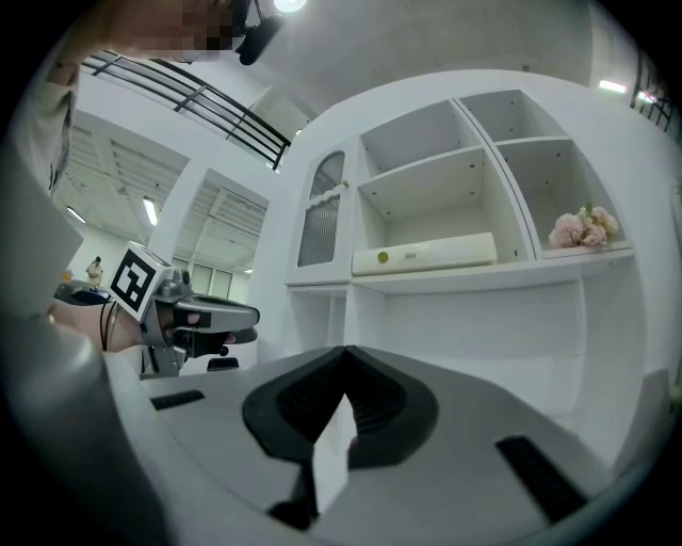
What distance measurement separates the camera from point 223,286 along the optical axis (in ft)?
17.769

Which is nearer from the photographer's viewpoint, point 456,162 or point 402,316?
point 456,162

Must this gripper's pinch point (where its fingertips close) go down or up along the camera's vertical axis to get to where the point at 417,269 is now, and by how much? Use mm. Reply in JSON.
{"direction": "up", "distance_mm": 53}

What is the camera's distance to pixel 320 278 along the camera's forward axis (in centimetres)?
46.3

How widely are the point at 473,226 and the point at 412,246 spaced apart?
1.045 ft

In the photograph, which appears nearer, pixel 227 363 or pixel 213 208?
pixel 227 363

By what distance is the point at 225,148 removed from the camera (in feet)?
4.208

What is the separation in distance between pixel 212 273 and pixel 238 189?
5.283m

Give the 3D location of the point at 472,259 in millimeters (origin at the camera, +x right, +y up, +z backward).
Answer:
(240, 17, -251)

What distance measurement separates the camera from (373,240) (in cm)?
53.0

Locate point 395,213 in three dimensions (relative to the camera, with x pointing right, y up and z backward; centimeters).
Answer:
(20.7, 21.7, -59.6)

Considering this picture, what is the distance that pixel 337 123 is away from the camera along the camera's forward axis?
125.4 centimetres

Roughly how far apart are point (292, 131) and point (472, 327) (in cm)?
345.8

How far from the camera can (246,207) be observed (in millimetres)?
2053

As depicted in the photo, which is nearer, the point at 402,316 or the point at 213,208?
the point at 402,316

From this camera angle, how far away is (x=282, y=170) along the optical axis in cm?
181.3

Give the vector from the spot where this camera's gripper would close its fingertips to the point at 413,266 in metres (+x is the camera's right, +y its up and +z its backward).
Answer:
(0.154, 0.059, -0.212)

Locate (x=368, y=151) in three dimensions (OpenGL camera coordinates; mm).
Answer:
(108, 506, -603)

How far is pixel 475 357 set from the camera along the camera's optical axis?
1.179 feet

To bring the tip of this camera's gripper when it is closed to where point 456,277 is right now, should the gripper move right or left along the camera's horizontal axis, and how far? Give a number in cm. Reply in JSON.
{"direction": "right", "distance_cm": 23.2}

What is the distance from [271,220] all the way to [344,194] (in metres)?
1.284

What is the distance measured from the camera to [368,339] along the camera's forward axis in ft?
1.446

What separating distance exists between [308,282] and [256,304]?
1058mm

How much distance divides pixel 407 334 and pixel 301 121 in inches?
130.43

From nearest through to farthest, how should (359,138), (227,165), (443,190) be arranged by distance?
1. (443,190)
2. (359,138)
3. (227,165)

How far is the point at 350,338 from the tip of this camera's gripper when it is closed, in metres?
0.304

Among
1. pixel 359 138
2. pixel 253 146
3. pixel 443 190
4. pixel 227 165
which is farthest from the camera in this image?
pixel 253 146
